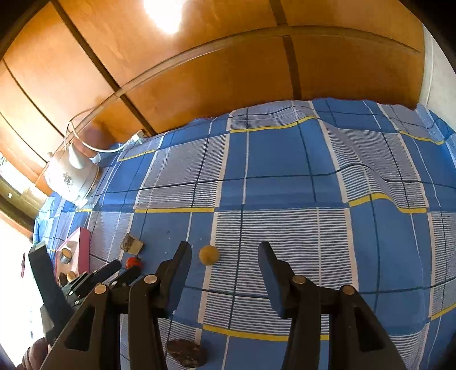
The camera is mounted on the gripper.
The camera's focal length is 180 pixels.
Do you know how wide the little yellow-brown round fruit at (209, 255) is? Use mm.
Probably around 25mm.
